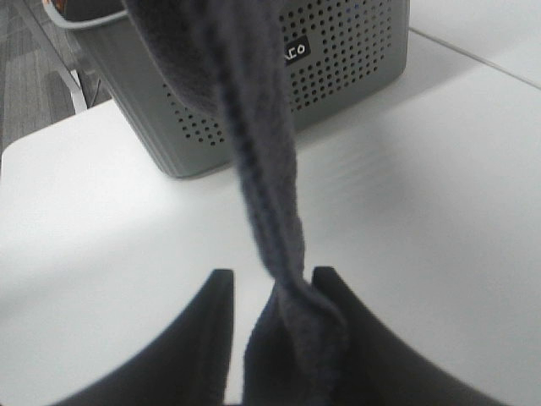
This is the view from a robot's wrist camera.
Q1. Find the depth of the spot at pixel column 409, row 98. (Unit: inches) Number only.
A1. 19

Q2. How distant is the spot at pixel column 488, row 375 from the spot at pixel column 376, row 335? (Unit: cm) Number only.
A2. 24

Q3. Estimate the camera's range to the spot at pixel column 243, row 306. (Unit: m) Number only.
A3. 0.35

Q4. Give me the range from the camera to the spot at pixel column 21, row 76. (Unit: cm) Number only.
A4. 240

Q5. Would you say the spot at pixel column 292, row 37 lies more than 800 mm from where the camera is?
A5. no

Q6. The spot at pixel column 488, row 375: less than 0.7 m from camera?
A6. yes

